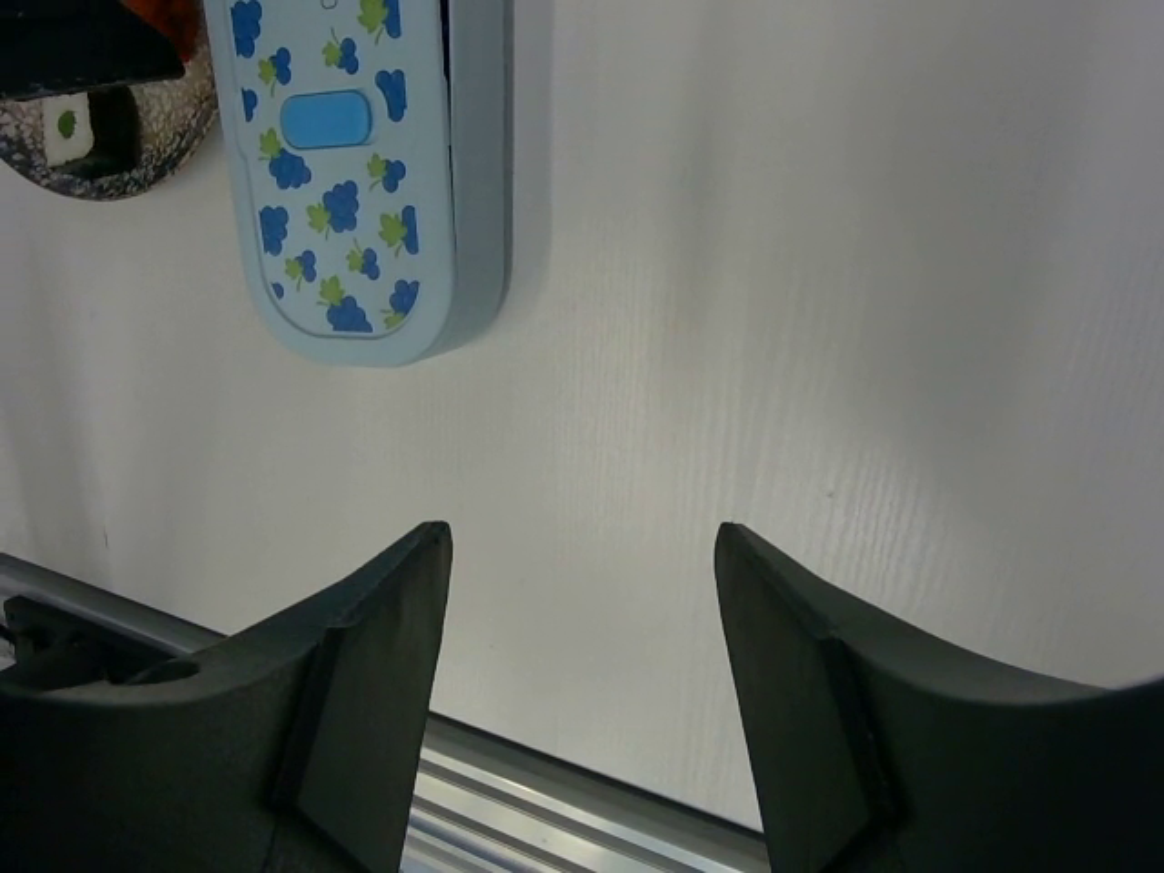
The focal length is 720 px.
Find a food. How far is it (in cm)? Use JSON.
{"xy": [91, 128], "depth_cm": 34.0}
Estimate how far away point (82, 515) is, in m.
0.489
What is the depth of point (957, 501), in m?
0.257
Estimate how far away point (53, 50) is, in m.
0.258
